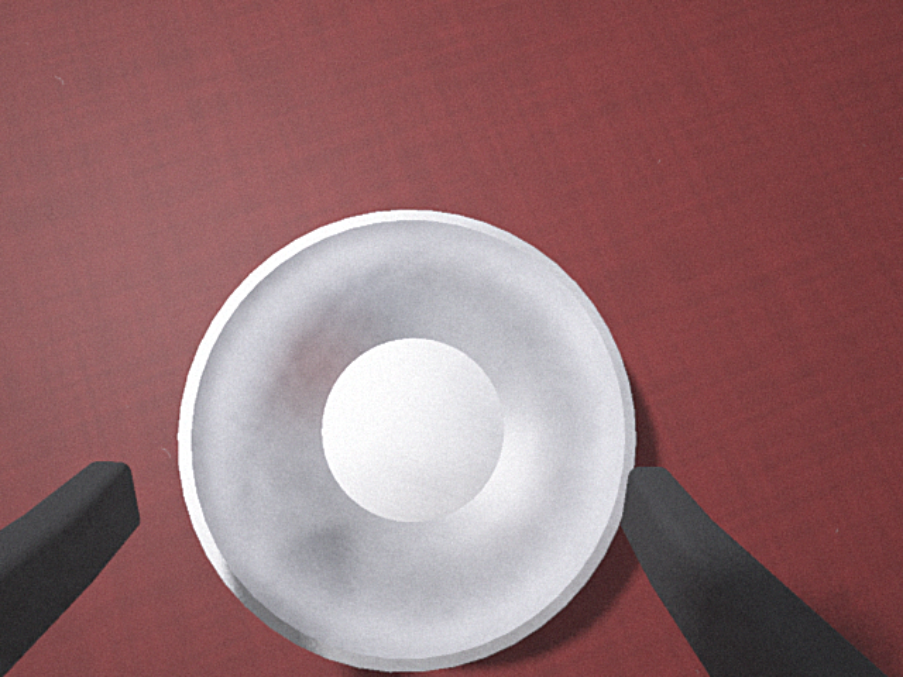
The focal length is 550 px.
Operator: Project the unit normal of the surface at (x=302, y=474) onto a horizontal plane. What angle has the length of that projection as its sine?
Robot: 36°
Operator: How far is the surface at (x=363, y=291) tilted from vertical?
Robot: 44°
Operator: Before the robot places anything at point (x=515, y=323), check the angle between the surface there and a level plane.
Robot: 46°
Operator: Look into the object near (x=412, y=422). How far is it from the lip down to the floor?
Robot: 0.04 m
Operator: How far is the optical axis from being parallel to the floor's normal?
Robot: 12°
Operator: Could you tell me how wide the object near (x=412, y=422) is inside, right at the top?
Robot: 0.12 m
